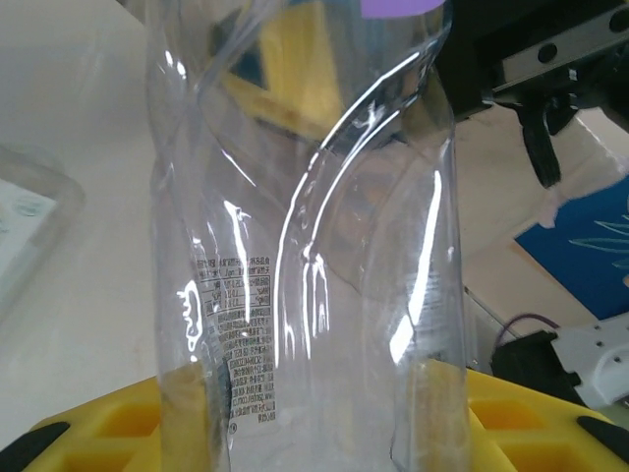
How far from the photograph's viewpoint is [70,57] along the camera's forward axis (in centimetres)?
43.8

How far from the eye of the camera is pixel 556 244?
0.64 metres

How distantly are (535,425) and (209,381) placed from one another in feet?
0.20

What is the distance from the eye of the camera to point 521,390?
2.85 inches

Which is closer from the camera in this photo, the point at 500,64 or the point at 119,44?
the point at 500,64

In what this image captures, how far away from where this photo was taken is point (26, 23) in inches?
16.80

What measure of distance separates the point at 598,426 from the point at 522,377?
378 millimetres

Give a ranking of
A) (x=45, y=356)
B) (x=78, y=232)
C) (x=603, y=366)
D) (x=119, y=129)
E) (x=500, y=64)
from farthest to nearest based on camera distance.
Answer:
(x=119, y=129), (x=603, y=366), (x=78, y=232), (x=45, y=356), (x=500, y=64)

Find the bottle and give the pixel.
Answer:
[305, 257]

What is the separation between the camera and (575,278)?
65.8cm

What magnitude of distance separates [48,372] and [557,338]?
1.440 feet

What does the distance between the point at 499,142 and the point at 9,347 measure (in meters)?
0.39

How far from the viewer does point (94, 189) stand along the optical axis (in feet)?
1.14

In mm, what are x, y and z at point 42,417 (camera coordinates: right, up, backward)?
(-161, -107, -226)

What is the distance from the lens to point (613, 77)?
6.92 inches

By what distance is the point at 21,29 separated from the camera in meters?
0.42

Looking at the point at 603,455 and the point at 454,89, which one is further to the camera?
the point at 454,89

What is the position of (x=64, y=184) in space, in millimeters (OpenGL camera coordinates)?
(-176, 36, -269)
